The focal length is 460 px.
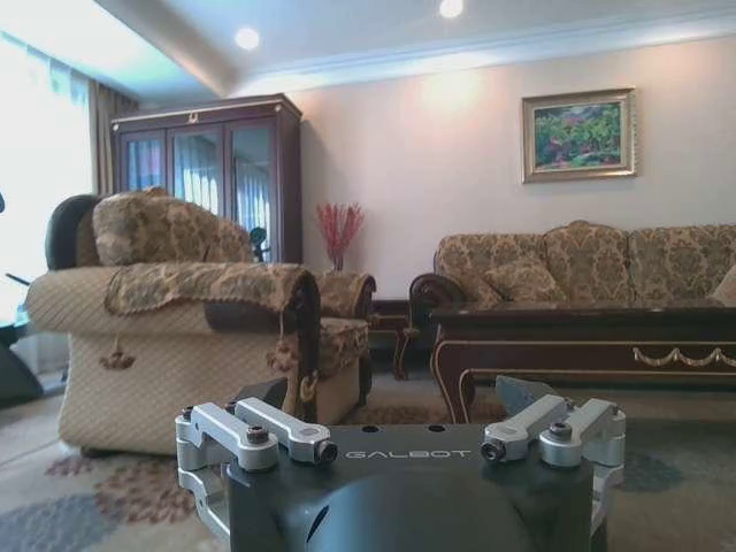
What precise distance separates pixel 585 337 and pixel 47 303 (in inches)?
66.09

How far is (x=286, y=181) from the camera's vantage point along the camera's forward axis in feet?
11.368

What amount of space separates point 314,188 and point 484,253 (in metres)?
1.497

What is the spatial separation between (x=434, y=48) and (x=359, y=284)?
2341mm

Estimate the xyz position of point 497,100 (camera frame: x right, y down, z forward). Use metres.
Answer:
(0.974, -1.382, 3.421)

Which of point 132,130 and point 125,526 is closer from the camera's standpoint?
point 125,526

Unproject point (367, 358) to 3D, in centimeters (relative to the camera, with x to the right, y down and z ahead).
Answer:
(-0.8, 36.4, 218.7)

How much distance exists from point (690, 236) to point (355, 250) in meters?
2.291

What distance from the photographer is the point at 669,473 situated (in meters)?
1.350

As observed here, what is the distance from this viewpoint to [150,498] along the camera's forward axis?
1260 mm

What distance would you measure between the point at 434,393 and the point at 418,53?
2659mm

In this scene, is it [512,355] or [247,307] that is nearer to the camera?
[247,307]

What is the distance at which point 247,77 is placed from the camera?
388.2cm

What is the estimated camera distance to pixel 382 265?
359.3 centimetres

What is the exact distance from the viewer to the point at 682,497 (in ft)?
3.944

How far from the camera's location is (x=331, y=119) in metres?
3.708

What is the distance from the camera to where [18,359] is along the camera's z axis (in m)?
2.313

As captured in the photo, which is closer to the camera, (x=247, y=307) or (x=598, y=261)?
(x=247, y=307)

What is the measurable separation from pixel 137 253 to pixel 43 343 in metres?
2.227

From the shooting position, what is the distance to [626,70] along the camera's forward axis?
322.1 centimetres

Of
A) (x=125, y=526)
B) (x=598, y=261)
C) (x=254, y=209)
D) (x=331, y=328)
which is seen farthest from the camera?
(x=254, y=209)

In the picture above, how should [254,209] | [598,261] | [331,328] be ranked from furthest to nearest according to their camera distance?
[254,209]
[598,261]
[331,328]

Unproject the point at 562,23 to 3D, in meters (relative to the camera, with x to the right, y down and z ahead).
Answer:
(1.415, -1.891, 3.270)
